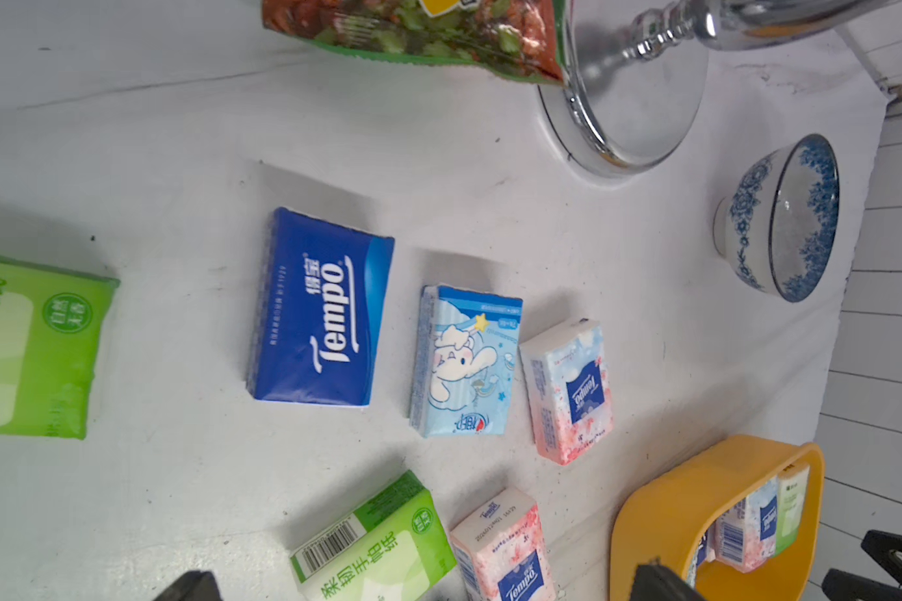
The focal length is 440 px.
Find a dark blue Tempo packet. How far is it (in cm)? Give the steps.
Location: (328, 264)
Edges: (306, 402), (334, 224)
Size in pixels = √((334 - 306)² + (402 - 224)²) = 180 px
Physical size ≈ 7.1 cm
Distance from the camera = focal length × physical size / size in pixels = 440 × 7.1 / 180 = 17.4 cm
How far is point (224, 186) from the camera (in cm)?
18.3
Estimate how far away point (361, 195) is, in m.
0.213
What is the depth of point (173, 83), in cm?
17.0
